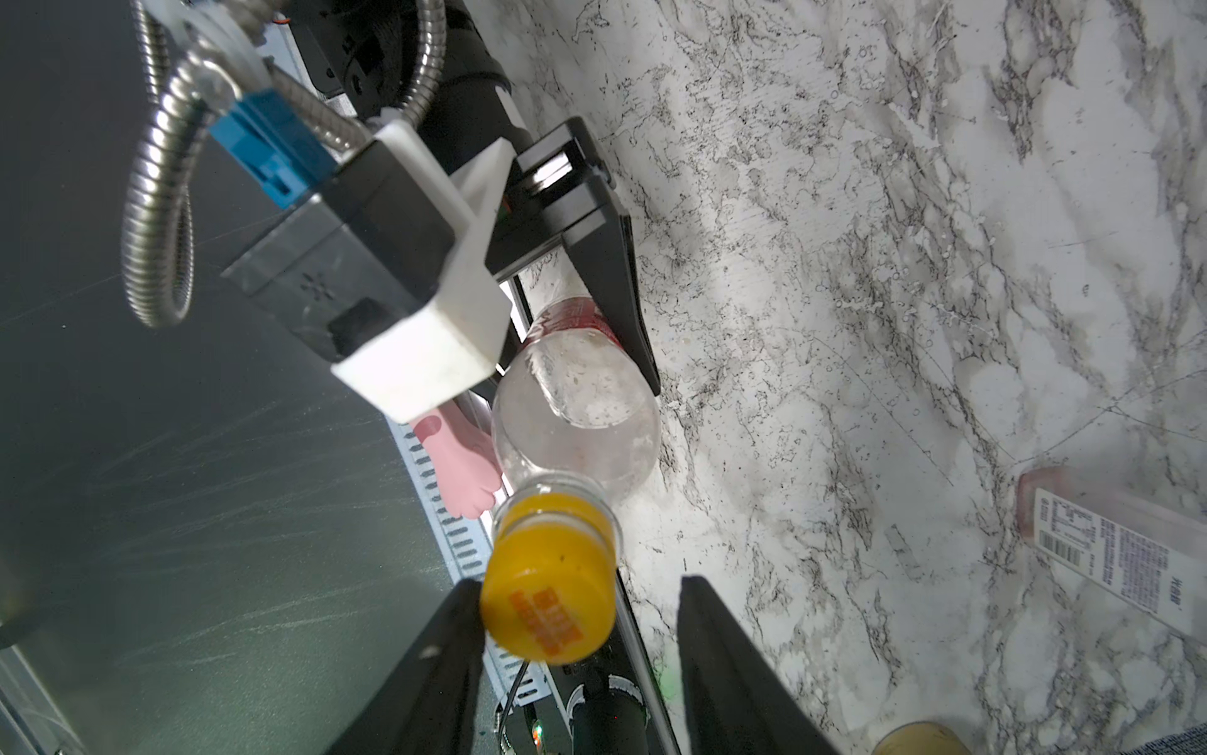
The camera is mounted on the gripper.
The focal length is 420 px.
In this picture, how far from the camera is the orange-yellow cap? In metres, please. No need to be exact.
0.08 metres.
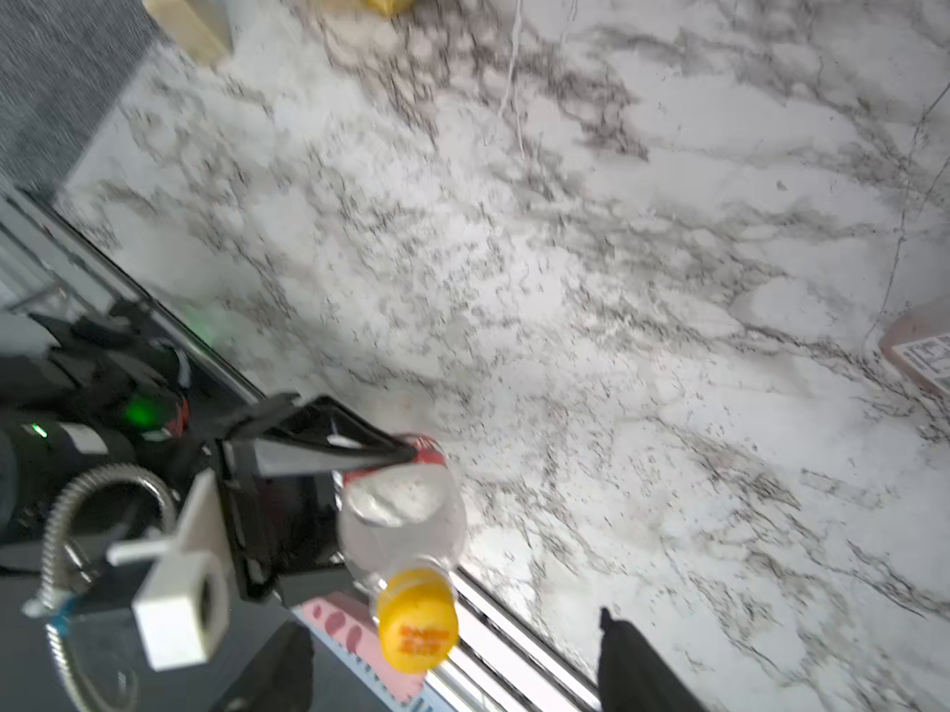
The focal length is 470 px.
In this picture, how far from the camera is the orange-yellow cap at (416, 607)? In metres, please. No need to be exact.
0.19 metres.
